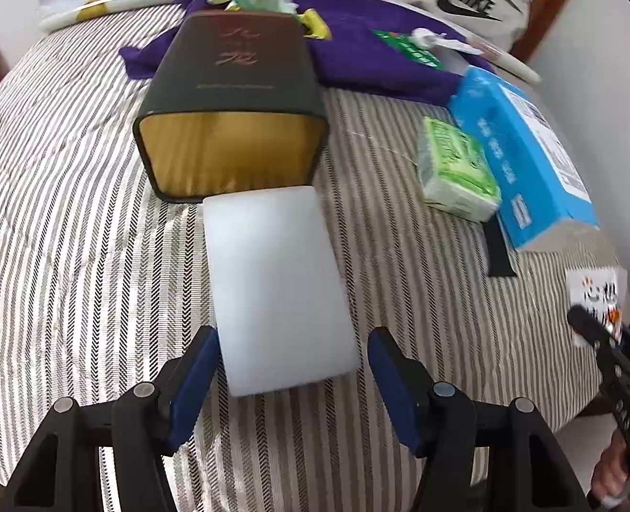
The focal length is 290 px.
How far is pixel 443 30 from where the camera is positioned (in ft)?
0.986

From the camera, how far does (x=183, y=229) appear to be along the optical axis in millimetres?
137

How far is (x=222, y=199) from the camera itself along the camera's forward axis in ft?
0.383

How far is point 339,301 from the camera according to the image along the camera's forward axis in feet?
0.372

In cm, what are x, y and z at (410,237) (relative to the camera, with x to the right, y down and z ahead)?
(5.6, -1.1, 16.8)

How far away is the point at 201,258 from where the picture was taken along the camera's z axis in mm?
135

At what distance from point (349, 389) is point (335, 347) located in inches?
1.35

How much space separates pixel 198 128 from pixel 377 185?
11.5 centimetres

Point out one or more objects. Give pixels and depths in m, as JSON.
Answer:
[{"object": "black box", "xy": [232, 116], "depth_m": 0.098}, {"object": "white foam block", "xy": [275, 288], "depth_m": 0.110}]

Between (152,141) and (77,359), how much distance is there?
4.26 inches

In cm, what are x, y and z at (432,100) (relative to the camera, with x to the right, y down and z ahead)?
(11.3, -14.6, 23.3)

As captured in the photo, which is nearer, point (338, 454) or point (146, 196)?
point (338, 454)

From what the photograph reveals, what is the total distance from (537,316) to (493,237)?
0.073 m

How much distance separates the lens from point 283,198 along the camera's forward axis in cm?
12.2

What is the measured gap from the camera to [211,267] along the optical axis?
108 mm

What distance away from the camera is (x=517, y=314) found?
0.167 meters

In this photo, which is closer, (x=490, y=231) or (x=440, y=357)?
(x=440, y=357)

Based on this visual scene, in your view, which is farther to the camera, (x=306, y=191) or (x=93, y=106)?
(x=93, y=106)
